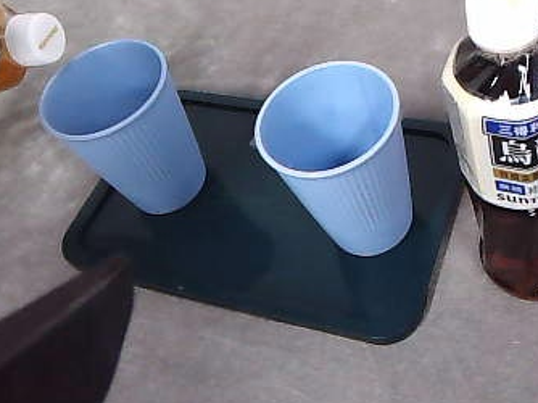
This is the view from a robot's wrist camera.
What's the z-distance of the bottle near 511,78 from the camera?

Approximately 30.0 centimetres

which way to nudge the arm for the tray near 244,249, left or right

Left

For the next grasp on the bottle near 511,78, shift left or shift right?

Right

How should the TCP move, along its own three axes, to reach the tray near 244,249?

8.1 centimetres to the left, then 19.3 centimetres down, then 30.9 centimetres forward

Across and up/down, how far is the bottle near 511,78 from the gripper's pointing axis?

6.0 centimetres to the right, then 2.8 centimetres down

